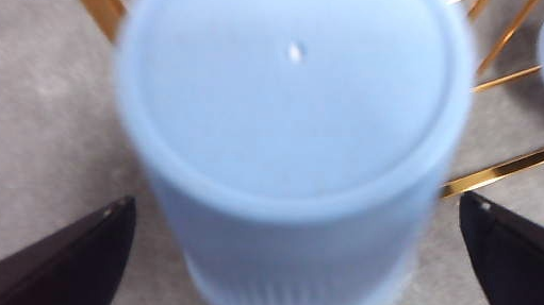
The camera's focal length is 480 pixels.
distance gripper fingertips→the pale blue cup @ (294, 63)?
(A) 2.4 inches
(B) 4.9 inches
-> (A) 2.4 inches
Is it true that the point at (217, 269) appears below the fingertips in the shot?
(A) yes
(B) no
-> (A) yes
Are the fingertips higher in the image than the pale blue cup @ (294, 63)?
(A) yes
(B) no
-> (B) no
